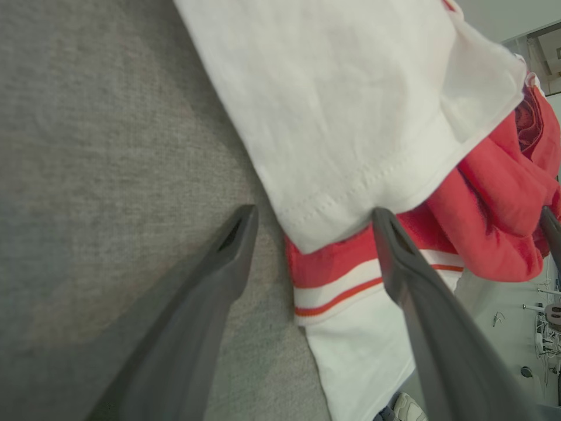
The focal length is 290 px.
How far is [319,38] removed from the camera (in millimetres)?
80

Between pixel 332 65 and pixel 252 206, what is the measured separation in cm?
5.0

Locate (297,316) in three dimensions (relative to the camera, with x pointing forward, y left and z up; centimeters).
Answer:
(10.7, -0.6, -3.9)

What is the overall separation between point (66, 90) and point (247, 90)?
43mm

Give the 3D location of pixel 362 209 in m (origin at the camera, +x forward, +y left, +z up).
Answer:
(0.095, -0.028, 0.000)

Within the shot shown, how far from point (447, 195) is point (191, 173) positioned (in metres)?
0.111

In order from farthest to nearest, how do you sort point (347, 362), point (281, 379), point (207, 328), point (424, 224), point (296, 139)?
point (424, 224), point (347, 362), point (281, 379), point (296, 139), point (207, 328)

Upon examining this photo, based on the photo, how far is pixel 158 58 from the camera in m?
0.078

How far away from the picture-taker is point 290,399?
116 mm

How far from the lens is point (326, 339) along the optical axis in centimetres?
12.0

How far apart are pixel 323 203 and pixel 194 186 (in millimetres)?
40

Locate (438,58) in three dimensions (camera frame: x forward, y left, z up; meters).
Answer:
(0.103, -0.061, 0.059)

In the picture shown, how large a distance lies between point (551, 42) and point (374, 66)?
4910 millimetres

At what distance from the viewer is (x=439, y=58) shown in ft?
0.341

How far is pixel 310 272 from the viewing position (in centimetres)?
10.3

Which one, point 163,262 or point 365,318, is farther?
point 365,318

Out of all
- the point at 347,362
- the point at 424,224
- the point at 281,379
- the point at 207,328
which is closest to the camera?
the point at 207,328

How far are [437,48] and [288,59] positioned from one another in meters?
0.065

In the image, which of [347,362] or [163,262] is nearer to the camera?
[163,262]

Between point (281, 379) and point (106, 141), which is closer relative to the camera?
point (106, 141)

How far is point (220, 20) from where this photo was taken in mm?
74

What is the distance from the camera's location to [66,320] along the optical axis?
0.068m

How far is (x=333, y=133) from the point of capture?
88mm
